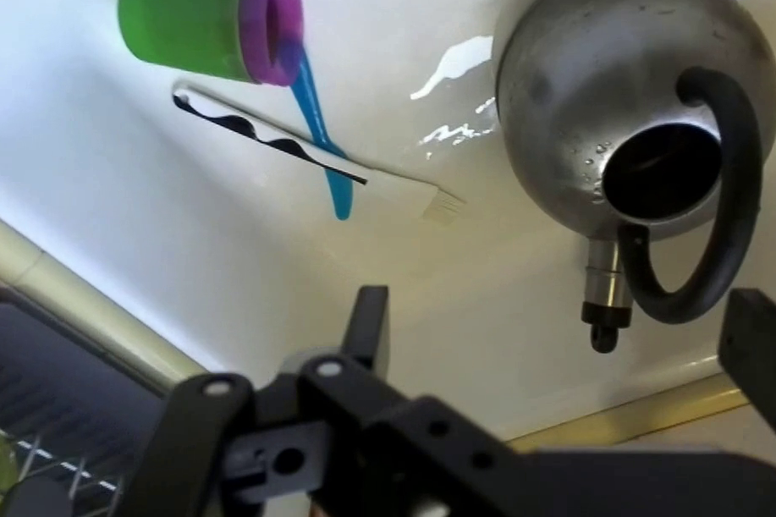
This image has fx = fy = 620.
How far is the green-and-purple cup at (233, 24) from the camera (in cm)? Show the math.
Real size ≈ 11.7 cm
Endpoints: (119, 24), (303, 24)
Apparent size = 303 - 119 = 184 px
Depth = focal length × real size / apparent size = 620 × 11.7 / 184 = 39.4 cm
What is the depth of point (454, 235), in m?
0.578
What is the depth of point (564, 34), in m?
0.398
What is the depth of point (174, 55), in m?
0.403
